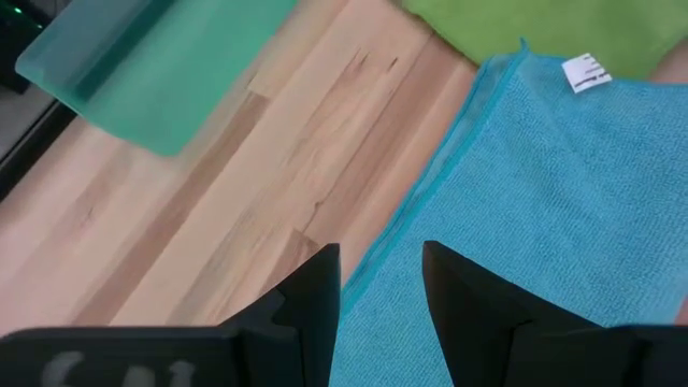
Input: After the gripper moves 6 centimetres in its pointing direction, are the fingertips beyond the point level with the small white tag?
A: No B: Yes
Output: A
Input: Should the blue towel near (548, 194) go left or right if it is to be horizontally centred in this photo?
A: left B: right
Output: A
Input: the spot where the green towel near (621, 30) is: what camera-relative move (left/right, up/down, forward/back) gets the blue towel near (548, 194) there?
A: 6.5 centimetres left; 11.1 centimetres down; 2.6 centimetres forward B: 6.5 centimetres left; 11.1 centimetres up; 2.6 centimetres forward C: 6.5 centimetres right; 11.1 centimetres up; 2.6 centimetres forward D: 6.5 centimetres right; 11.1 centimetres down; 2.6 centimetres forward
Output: C
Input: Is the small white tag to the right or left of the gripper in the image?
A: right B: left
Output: A
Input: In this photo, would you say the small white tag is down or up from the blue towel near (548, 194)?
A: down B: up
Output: B
